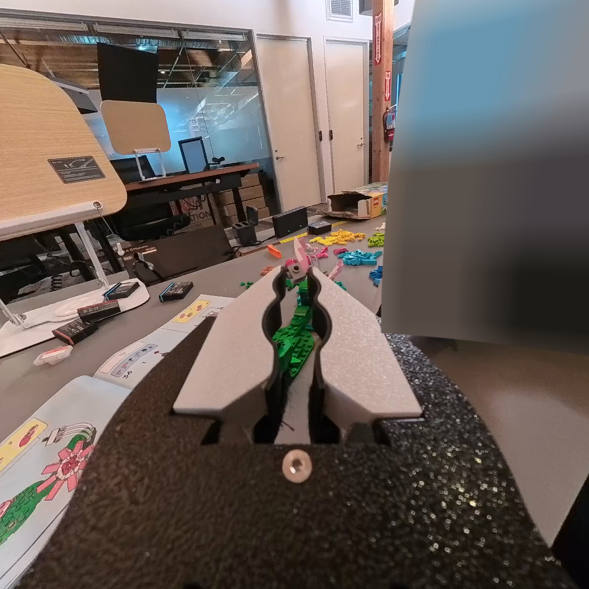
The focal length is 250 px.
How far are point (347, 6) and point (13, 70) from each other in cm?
545.9

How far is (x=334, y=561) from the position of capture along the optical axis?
3.9 centimetres

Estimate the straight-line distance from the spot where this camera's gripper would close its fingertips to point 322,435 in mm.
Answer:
131

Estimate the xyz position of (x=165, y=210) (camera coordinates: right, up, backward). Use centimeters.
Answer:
(-124.4, 81.2, -238.3)

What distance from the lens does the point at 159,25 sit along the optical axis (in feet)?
9.275

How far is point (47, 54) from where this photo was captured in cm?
274.6

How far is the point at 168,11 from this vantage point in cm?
280.5

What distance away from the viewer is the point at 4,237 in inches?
13.87

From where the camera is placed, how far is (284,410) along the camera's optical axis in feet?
0.702

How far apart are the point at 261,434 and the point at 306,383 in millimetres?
60

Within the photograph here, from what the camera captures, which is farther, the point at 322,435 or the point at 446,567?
the point at 322,435

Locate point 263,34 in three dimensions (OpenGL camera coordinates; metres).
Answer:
(-0.421, 3.543, -3.372)

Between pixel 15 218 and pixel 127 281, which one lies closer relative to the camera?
pixel 15 218

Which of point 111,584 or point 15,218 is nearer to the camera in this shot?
point 111,584

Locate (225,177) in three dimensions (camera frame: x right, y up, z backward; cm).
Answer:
(-47.5, 81.0, -170.6)

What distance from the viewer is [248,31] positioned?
10.743 ft

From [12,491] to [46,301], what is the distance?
47.2cm

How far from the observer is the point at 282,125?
398.4 cm

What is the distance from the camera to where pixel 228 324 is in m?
0.092

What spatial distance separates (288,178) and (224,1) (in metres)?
2.163

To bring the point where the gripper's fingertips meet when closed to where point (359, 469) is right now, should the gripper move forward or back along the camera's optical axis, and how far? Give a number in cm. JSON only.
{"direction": "back", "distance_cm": 10.3}

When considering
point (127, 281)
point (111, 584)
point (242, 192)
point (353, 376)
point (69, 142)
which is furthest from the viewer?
point (242, 192)

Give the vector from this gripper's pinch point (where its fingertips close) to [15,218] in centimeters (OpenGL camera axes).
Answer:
(-40.6, 9.6, -20.7)

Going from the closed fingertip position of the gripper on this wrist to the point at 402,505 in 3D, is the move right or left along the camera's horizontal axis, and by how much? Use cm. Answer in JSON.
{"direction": "right", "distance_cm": 1.9}

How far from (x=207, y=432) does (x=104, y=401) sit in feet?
0.807

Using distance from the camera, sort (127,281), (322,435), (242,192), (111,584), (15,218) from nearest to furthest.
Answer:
(111,584) < (322,435) < (15,218) < (127,281) < (242,192)

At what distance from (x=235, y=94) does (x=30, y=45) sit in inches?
85.80
